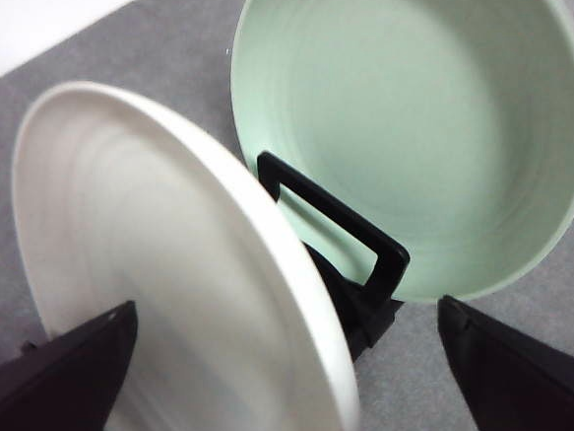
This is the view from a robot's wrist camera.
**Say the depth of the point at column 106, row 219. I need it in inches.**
It's roughly 8.1 in from the lens.

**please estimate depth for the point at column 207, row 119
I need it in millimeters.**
400 mm, roughly.

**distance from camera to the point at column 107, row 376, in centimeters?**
Estimated at 11.2 cm.

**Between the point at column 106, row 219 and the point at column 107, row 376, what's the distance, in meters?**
Looks like 0.108 m.

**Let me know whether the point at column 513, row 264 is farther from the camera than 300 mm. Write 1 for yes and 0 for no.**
0

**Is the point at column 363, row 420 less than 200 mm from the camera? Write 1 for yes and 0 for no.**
0

